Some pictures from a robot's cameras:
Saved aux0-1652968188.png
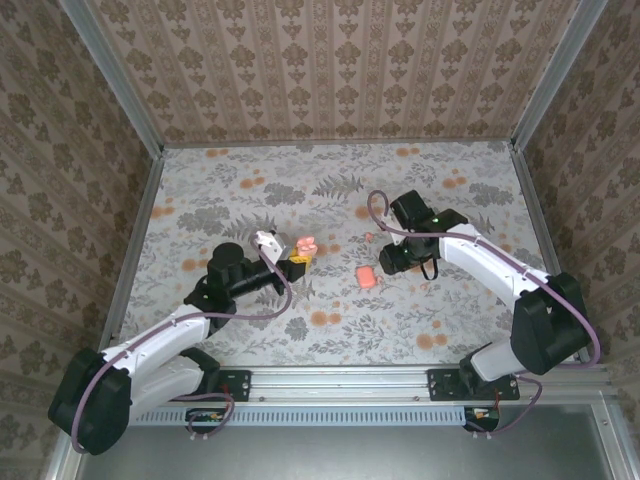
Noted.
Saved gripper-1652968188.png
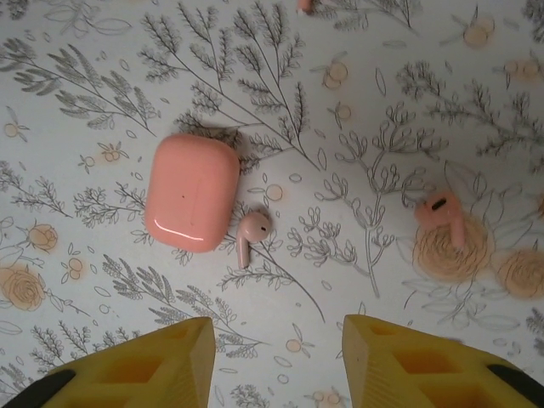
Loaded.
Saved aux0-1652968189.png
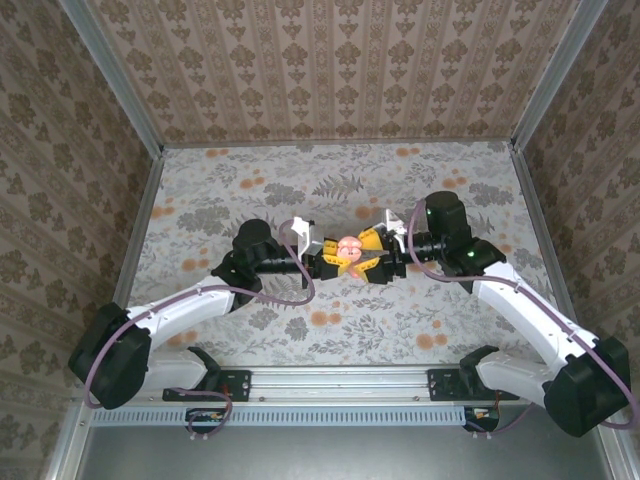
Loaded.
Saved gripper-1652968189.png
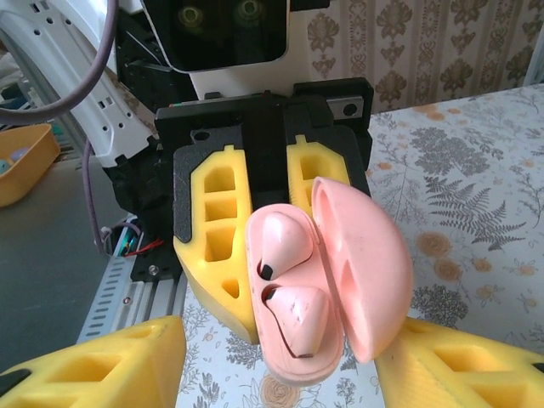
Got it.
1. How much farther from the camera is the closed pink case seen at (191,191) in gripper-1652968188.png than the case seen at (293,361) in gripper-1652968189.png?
8.6 cm
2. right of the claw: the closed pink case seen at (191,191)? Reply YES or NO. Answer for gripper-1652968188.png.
NO
